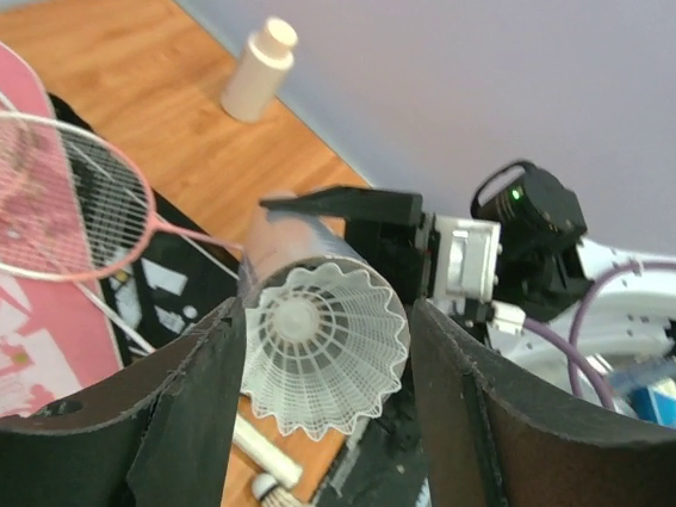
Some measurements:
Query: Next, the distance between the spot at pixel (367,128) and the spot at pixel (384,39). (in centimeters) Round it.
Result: About 16 centimeters.
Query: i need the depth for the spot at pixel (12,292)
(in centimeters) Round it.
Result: About 48 centimeters.
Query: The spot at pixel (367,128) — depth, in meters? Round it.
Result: About 0.91 meters.
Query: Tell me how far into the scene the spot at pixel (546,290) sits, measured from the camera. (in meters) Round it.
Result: About 0.44 meters.
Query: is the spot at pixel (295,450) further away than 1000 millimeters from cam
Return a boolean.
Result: False
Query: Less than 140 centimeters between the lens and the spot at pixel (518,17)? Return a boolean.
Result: True
